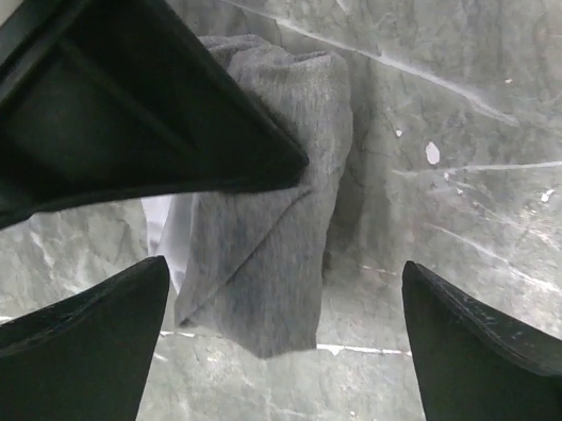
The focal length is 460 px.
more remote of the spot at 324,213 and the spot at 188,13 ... the spot at 188,13
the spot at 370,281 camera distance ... 19.0 centimetres
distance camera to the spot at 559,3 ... 16.0 centimetres
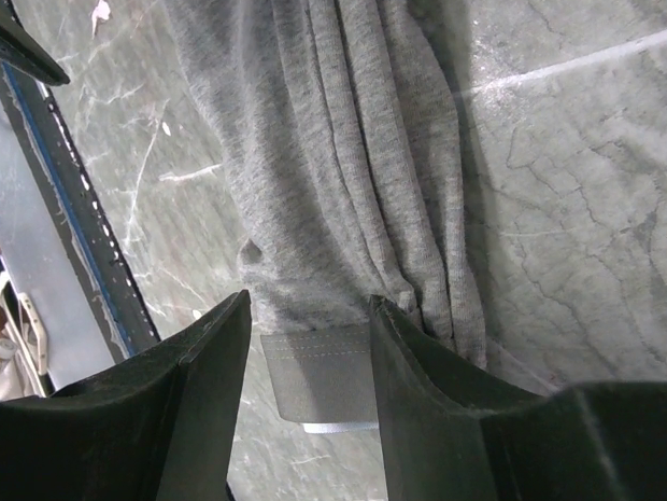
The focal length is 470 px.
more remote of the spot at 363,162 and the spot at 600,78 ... the spot at 363,162
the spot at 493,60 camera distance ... 11.1 centimetres
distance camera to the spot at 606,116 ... 9.8 centimetres
